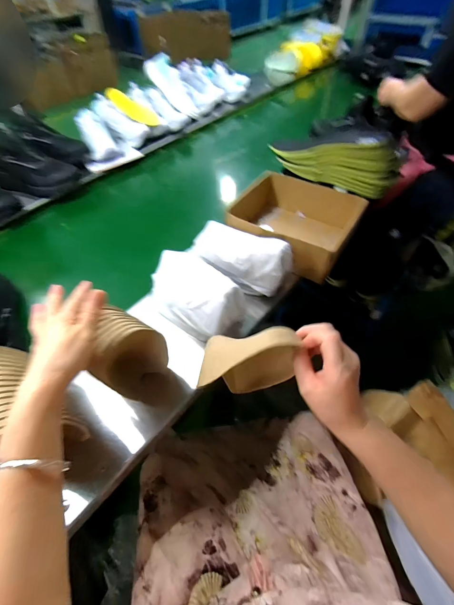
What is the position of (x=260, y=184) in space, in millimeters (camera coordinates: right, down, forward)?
(85, -298, 684)

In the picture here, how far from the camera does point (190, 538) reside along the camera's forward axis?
0.473 meters

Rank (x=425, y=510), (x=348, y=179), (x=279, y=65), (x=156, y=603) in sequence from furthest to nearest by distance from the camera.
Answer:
(x=279, y=65), (x=348, y=179), (x=156, y=603), (x=425, y=510)

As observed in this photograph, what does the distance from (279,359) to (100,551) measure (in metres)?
1.024

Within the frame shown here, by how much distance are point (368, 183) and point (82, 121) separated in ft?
2.993

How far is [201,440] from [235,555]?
0.254 meters

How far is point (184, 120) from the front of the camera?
3.400 feet

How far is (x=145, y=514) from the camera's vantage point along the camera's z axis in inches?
20.47

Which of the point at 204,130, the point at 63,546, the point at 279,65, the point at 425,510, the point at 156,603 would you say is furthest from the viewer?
the point at 279,65

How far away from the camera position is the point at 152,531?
49.2 centimetres

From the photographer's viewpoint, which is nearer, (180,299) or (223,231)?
(180,299)

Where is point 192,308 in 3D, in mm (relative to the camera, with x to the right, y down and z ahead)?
(-63, 12, 493)

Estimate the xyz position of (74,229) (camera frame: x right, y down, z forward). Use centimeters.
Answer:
(-46.2, -22.1, 81.9)

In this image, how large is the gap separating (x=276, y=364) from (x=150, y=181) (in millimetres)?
875

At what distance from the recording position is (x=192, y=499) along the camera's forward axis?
1.778ft

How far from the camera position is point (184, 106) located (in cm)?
107.9

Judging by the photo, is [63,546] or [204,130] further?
[204,130]

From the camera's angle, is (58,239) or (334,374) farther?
(58,239)

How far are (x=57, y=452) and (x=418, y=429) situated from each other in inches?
30.88

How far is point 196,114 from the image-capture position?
3.707 feet

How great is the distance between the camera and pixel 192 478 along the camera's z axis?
60.9cm

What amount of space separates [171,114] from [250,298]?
2.938ft

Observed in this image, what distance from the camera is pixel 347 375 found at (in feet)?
0.889
